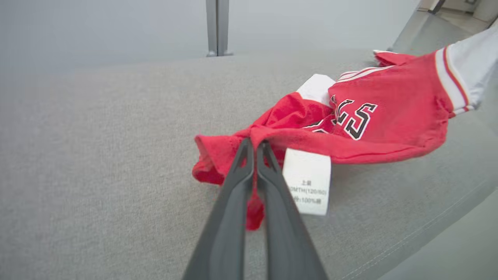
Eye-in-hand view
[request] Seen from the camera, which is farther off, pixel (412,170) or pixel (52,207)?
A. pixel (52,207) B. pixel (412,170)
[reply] B.
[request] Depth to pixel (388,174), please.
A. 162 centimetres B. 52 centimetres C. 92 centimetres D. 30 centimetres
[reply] D.
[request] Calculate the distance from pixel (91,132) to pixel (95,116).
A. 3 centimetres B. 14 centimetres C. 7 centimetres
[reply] A.
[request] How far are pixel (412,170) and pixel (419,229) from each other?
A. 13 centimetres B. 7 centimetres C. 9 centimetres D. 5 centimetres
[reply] C.
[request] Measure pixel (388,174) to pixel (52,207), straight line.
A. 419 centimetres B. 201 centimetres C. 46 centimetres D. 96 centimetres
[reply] C.
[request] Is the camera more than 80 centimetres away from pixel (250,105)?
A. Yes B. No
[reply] B.
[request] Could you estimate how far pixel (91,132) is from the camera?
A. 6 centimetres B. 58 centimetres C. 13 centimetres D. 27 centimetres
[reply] D.
